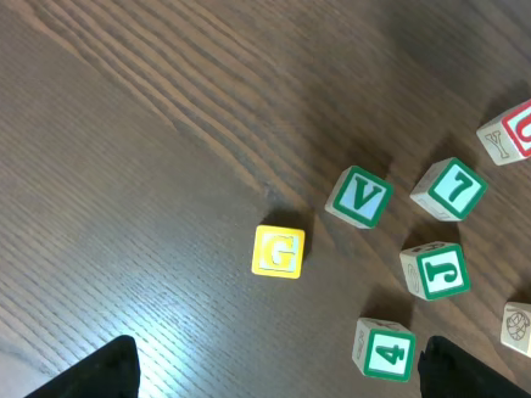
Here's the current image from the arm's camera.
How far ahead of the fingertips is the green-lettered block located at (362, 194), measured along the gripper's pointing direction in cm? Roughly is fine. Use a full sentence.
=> In the pointing direction, the distance still to close between the jaws and the green-lettered block located at (362, 194) is 16 cm.
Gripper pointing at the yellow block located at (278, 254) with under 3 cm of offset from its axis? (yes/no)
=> no
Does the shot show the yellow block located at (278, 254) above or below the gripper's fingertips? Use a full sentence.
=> The yellow block located at (278, 254) appears above the gripper's fingertips in the shot.
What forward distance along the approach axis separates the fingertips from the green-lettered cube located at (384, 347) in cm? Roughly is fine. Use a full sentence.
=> The fingertips would draw level with the green-lettered cube located at (384, 347) after a forward move of 12 cm.
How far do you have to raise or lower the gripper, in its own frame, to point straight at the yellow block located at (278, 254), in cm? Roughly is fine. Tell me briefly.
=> It's 5 cm down.
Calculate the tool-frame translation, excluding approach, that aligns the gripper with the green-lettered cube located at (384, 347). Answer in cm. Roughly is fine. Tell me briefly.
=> You'd move 7 cm to the right and 11 cm down.
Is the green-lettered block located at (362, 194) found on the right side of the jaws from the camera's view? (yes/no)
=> yes
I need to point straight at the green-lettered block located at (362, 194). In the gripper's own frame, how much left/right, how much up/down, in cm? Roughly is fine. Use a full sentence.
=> It's 5 cm to the right and 2 cm down in the gripper's frame.
